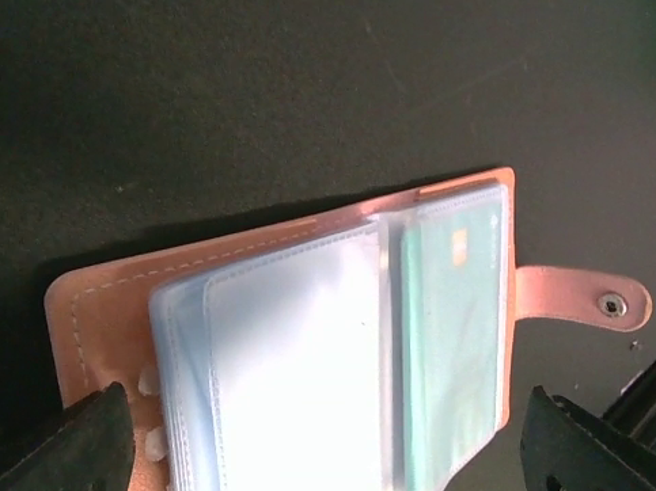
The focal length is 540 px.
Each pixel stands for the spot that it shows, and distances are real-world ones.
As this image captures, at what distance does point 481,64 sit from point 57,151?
13.4 centimetres

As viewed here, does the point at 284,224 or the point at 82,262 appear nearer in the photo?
the point at 82,262

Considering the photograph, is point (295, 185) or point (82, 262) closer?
point (82, 262)

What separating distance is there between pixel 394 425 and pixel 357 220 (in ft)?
0.199

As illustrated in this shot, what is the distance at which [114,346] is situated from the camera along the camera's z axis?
0.310 ft

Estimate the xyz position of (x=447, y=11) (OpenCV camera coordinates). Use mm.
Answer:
(35, -69, 155)

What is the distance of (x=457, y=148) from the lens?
0.554 ft

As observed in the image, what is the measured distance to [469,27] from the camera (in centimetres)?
16.4

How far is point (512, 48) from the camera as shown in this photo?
0.184m

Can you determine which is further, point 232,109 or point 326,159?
point 326,159

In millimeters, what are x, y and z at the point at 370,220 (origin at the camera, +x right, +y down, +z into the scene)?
(11, -6, 134)

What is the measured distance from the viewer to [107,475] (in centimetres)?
8.5

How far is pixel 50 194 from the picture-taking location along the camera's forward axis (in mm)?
87

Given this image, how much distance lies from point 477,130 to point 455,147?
0.043 ft

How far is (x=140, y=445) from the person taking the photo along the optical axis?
0.101 meters

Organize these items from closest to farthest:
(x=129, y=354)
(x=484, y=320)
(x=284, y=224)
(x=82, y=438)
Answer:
1. (x=82, y=438)
2. (x=129, y=354)
3. (x=284, y=224)
4. (x=484, y=320)

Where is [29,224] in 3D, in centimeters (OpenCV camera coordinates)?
(-4.9, -0.3, 8.6)

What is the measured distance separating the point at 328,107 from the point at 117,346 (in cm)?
7.1

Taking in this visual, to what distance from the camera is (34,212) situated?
8.6cm

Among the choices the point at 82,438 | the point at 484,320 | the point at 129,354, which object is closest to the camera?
the point at 82,438

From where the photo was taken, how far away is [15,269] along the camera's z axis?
0.085 m

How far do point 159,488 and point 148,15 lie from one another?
0.090 meters

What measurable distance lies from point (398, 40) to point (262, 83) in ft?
0.157
